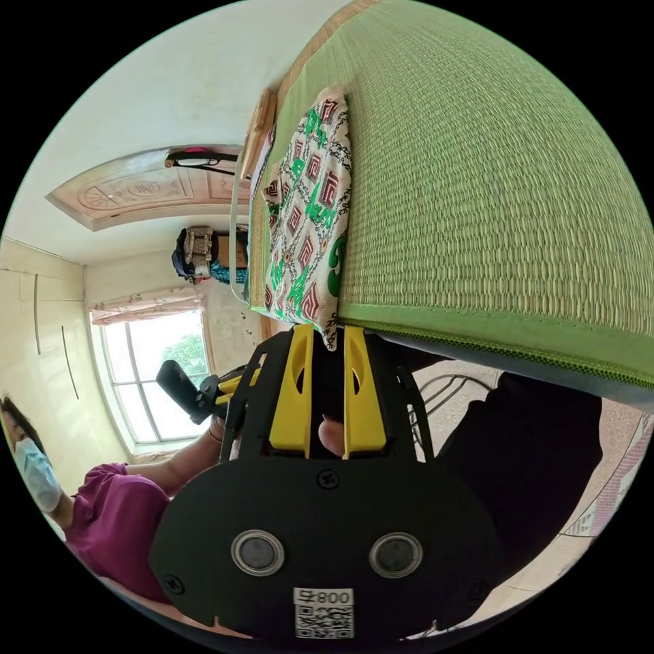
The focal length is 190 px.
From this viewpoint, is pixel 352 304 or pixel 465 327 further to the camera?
pixel 352 304

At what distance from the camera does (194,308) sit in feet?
8.063

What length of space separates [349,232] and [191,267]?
92.48 inches

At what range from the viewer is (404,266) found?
0.426 ft

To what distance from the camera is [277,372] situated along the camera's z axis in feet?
0.276

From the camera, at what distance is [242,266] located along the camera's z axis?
7.361 feet

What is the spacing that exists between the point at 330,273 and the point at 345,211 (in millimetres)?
73

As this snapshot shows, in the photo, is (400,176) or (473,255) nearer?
(473,255)

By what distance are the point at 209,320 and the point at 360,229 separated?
3150 millimetres

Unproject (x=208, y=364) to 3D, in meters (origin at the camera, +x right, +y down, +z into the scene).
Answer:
(-2.032, 0.525, 2.775)

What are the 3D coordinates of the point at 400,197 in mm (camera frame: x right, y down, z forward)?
(56, -108, 124)

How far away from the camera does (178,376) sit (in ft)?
0.703

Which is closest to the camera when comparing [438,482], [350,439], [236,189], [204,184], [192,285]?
[438,482]

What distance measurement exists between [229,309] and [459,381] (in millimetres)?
3070

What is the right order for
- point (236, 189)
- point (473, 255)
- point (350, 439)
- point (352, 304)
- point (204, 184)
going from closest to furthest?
point (350, 439) < point (473, 255) < point (352, 304) < point (236, 189) < point (204, 184)

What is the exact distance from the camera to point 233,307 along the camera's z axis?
2824 millimetres

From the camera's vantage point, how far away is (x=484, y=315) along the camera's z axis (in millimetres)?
83

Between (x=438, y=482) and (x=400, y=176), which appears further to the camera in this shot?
(x=400, y=176)

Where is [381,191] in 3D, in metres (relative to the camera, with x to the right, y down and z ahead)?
(0.046, -0.127, 0.141)

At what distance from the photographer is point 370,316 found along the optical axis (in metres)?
0.163

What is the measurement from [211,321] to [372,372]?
3.220m

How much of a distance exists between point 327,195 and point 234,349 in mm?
3186

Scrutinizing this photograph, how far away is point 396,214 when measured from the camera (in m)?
0.132
